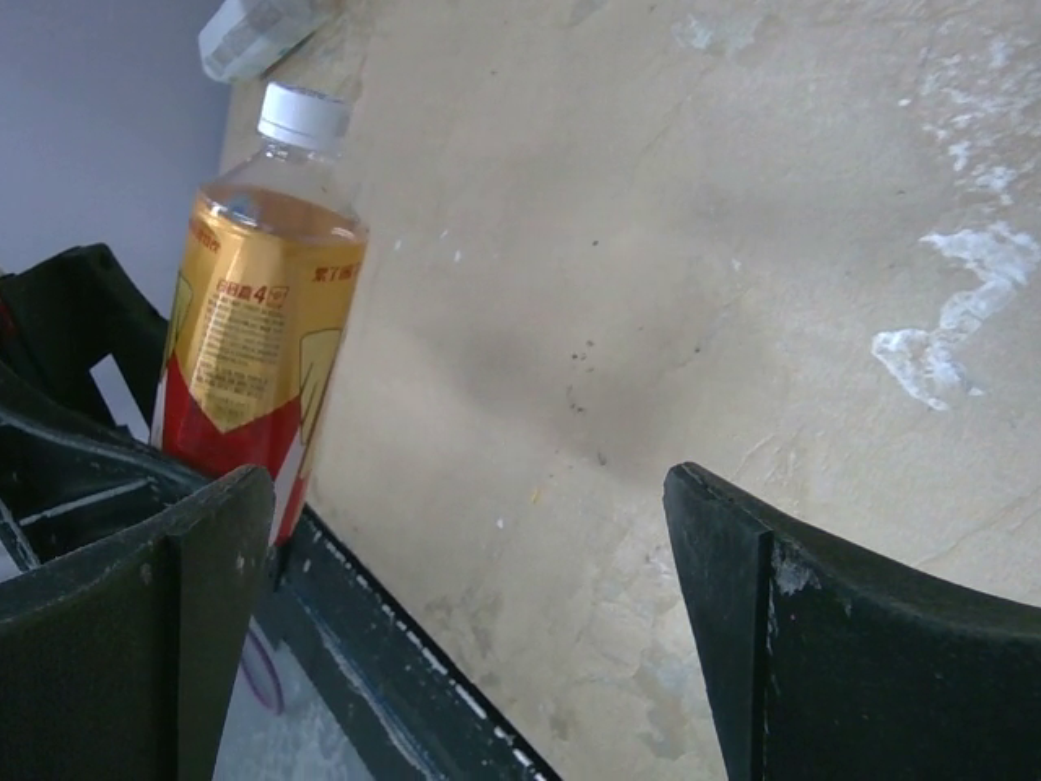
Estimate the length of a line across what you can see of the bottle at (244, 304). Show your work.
Physical span ≈ 6.1 cm
Endpoints: (176, 288), (342, 329)
Span in the image = √((342 - 176)² + (329 - 288)²) = 171 px
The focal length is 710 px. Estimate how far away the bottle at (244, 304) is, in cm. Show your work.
Depth = focal length · physical span / span in the image = 710 · 6.1 / 171 = 25.3 cm
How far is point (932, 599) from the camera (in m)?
0.076
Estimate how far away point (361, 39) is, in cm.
54.3
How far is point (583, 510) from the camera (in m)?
0.348
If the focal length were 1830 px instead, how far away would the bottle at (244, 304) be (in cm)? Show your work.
Depth = focal length · physical span / span in the image = 1830 · 6.1 / 171 = 65.3 cm
